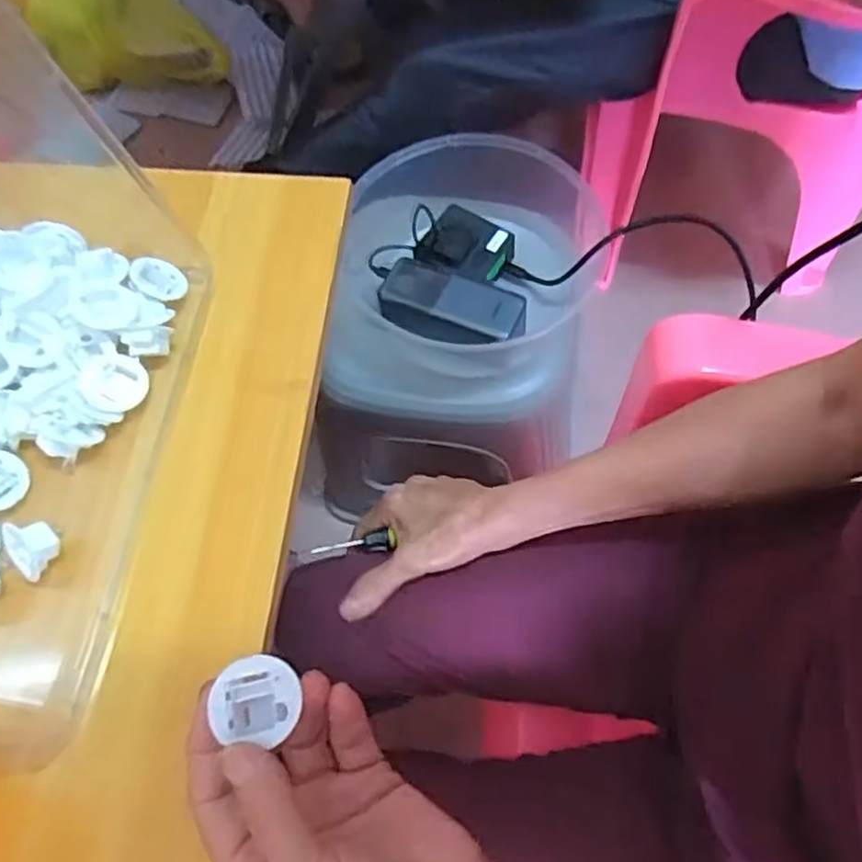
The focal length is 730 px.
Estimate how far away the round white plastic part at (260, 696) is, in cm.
27.1
